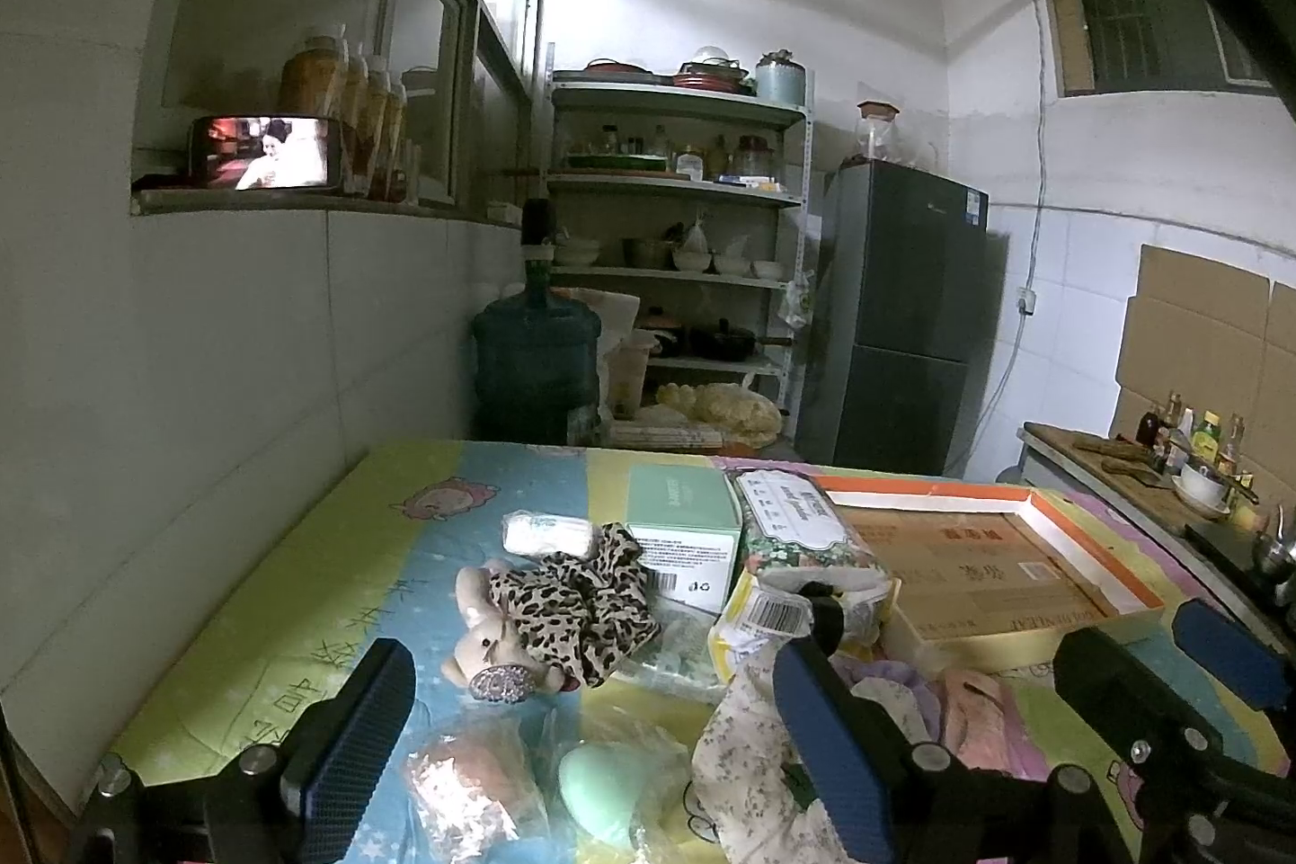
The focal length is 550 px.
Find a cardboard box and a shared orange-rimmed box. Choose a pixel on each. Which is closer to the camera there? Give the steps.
Cardboard box: pixel (684, 519), depth ≈ 30.7 cm
Shared orange-rimmed box: pixel (994, 567), depth ≈ 37.5 cm
Comparison: 30.7 < 37.5
Closer: cardboard box
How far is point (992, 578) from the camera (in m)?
0.362
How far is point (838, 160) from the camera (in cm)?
196.8
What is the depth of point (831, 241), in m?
1.966
